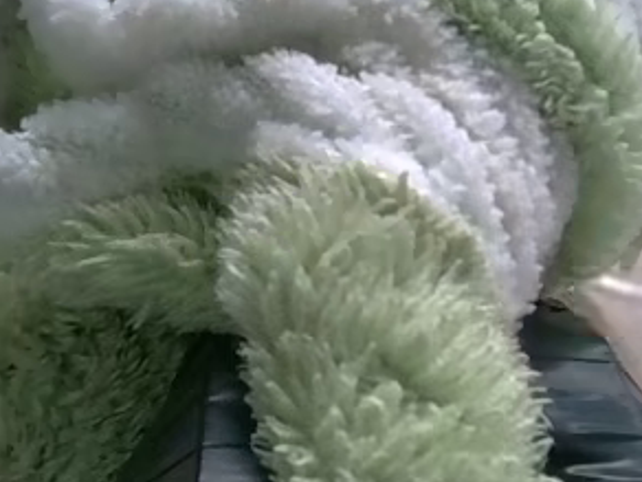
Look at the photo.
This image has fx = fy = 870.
range to the point at <174, 27> = 7.1 centimeters
the fluffy wad at <315, 141> depth (from camera) = 6.7 centimeters
the point at <146, 141> range from camera = 7.1 centimeters
real distance the point at <491, 166> to the fluffy wad at <315, 141> = 1.5 centimeters
distance camera to the point at <247, 293> = 6.3 centimeters
depth of the point at <618, 14> = 7.8 centimeters
the point at <491, 166> camera range = 7.2 centimeters
measured depth of the point at <528, 196> = 7.3 centimeters
